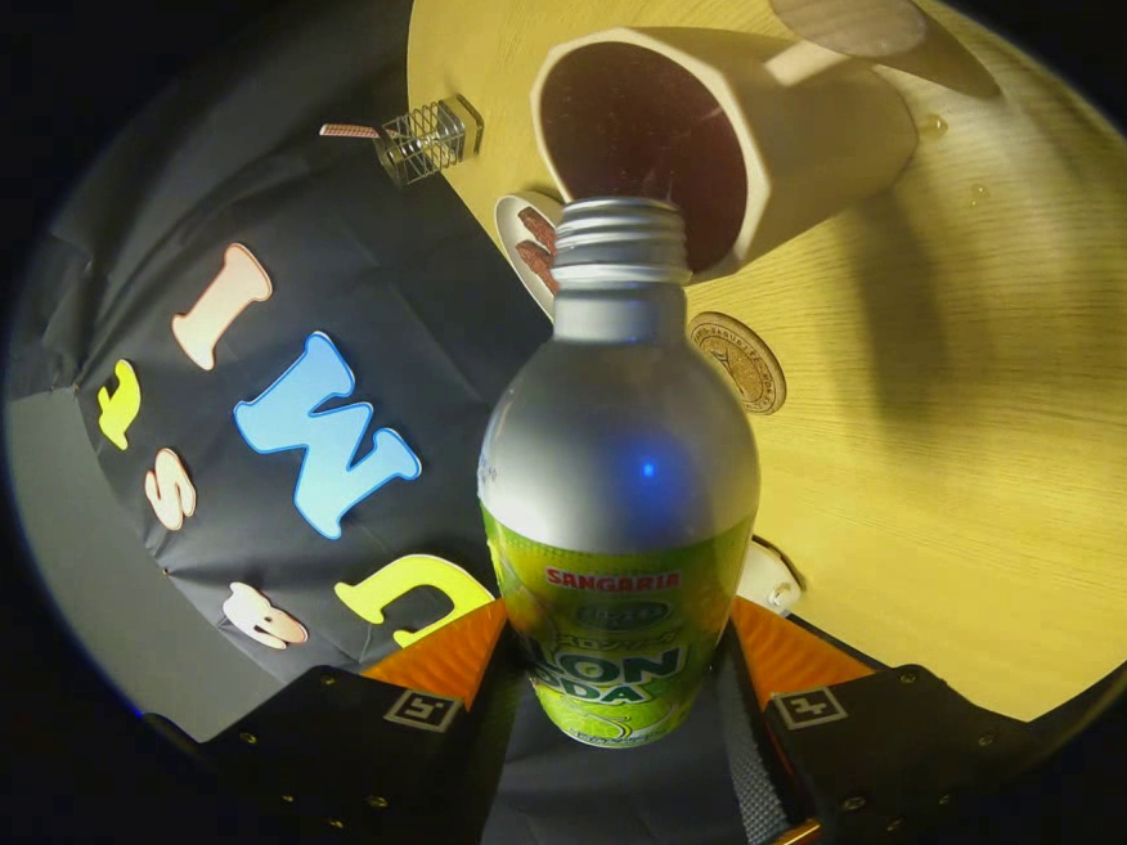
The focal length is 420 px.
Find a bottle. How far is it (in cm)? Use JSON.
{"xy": [616, 467], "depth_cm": 7.4}
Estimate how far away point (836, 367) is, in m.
0.224
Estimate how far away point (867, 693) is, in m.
0.063
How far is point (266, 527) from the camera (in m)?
0.616
